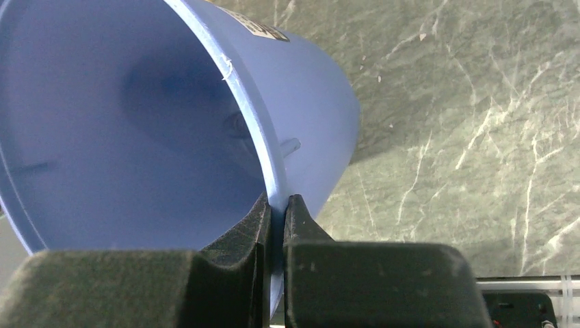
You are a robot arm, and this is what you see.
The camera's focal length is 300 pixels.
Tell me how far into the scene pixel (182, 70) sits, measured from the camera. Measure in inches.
It's roughly 10.1 in from the lens.

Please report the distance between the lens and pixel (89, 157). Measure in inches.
9.8 in.

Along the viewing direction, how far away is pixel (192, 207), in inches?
10.6 in.

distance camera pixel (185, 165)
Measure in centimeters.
That's 28.2 cm.

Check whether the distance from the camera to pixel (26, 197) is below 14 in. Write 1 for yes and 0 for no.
1

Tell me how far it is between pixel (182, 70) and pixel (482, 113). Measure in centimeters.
It comes to 34.6 cm.

